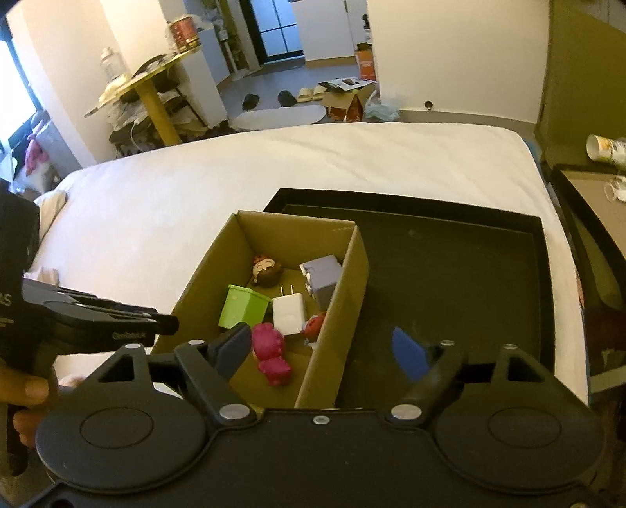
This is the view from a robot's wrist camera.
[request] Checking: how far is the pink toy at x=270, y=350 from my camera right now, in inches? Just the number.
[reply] 10.8
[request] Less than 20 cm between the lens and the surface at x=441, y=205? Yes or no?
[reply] no
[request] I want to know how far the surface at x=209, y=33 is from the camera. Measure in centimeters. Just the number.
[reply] 207.8
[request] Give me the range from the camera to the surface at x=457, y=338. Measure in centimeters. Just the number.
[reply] 29.2
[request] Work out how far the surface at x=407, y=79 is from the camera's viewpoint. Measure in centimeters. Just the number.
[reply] 125.3
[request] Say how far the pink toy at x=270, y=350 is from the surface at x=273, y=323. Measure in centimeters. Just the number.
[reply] 4.5
